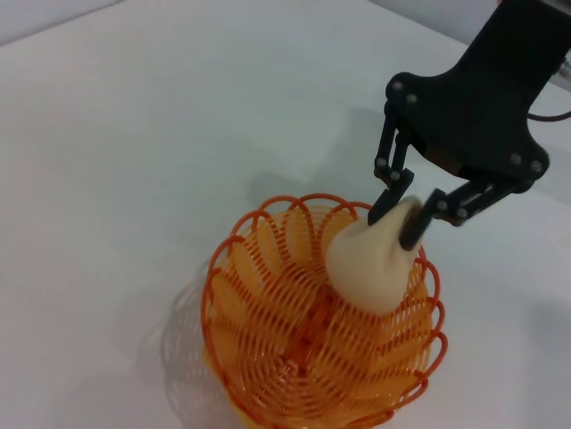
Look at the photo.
The camera is separated from point (37, 239) by 340 millimetres.
Point (65, 328) sits 301 millimetres from the camera.
Straight-line distance, point (37, 239) to point (19, 290): 42 millimetres.
The camera depth at point (503, 355) is 382 millimetres.
Point (251, 72) sits 583 millimetres from the camera.
Point (246, 55) is at a depth of 612 millimetres.
Looking through the camera, point (186, 169) is about 433 millimetres away.
Straight-line distance, point (503, 355) to point (186, 169): 271 millimetres.
